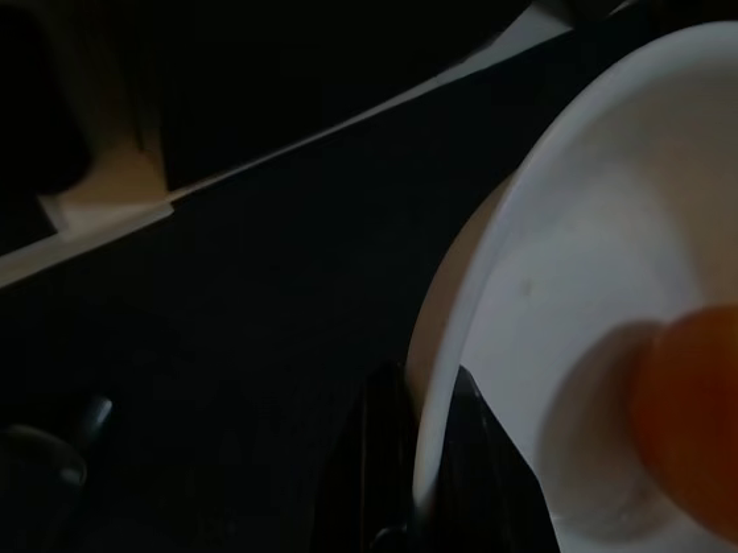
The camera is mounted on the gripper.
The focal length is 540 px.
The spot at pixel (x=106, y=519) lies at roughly 57.6cm from the camera.
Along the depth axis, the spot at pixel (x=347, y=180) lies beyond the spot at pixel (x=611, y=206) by 58.5cm.
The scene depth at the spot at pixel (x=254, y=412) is 64.2cm.
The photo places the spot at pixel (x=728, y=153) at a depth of 12.5cm.
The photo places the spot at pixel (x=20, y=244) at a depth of 57.3cm.
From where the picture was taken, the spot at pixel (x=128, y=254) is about 61.2cm away.
